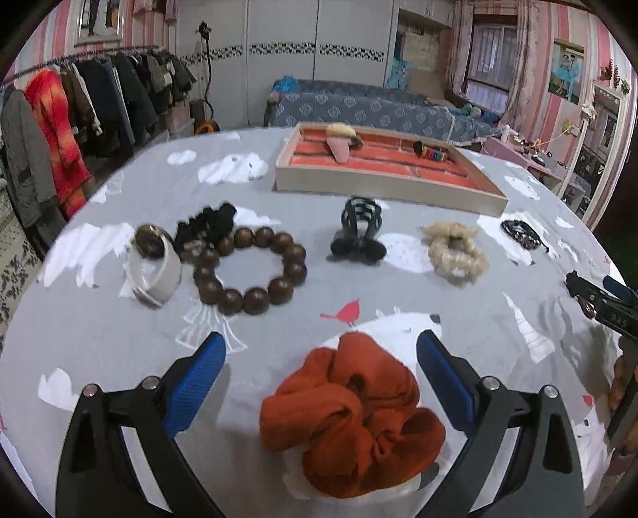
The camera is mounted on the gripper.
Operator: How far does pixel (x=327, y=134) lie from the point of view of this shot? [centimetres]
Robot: Approx. 40.4 centimetres.
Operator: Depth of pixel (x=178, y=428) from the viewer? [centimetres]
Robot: Approx. 5.7 centimetres.
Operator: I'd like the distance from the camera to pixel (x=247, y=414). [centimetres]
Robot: Approx. 11.9 centimetres.
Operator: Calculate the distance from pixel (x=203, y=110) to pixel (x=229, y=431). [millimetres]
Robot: Approx. 3417 millimetres.
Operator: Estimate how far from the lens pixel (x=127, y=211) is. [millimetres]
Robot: Approx. 255 millimetres.
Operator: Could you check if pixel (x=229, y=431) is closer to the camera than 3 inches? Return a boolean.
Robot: False
